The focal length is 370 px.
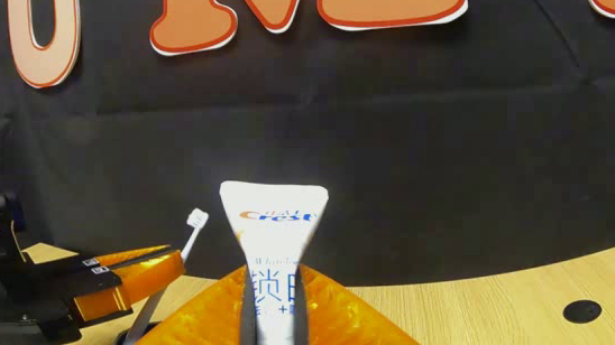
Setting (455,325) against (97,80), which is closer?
(455,325)

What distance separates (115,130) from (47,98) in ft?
0.548

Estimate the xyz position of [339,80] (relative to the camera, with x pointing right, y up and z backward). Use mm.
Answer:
(33, 103, -346)

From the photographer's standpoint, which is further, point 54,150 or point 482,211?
point 54,150

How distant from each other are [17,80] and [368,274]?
0.677m

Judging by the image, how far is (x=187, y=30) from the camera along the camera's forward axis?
358 millimetres

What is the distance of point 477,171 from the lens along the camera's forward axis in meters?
0.354

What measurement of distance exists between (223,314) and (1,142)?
0.729 meters

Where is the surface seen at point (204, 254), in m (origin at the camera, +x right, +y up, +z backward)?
(-0.140, -0.136, -0.482)

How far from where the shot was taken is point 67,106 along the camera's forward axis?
0.451 meters

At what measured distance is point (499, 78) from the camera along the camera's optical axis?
0.308m

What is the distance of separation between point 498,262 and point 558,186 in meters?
0.129

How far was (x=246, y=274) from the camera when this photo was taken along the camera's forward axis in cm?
14.0

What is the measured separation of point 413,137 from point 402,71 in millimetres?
76

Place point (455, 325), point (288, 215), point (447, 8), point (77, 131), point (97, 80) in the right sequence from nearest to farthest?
point (288, 215), point (447, 8), point (455, 325), point (97, 80), point (77, 131)

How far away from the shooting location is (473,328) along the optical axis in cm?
33.1

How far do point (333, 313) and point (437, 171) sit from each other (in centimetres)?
28.4

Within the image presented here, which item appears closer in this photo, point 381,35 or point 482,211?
point 381,35

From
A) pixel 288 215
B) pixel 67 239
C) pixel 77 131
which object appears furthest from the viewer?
pixel 67 239

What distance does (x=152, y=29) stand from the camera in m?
0.368

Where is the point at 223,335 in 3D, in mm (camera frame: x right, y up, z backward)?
(-24, -59, -99)

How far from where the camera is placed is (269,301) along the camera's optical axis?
125mm

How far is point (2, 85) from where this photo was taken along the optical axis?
487 mm
